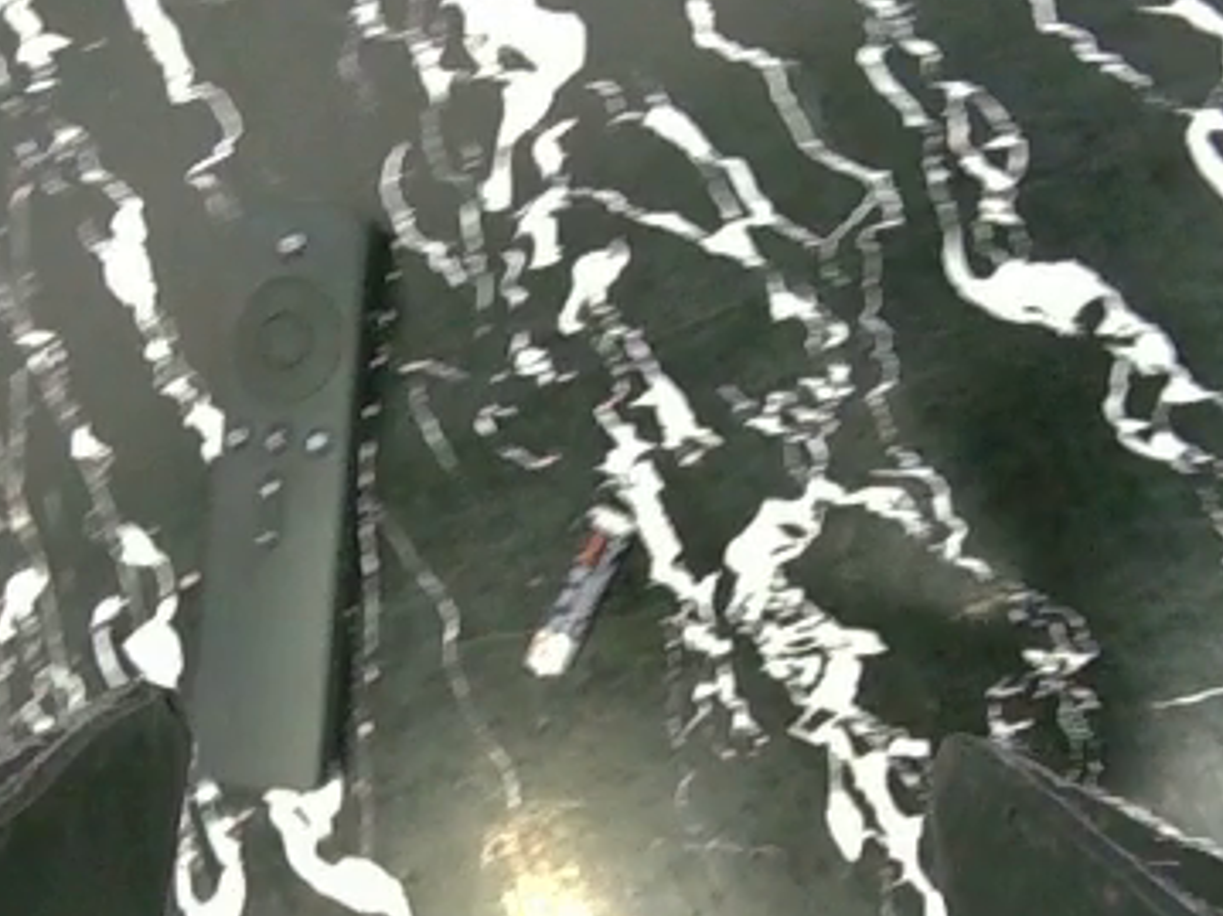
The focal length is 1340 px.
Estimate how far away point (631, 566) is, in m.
0.326
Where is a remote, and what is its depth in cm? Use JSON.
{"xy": [274, 492], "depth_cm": 34.3}
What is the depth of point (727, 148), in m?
0.316
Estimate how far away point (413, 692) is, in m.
0.345
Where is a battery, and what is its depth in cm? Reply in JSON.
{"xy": [580, 597], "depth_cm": 32.2}
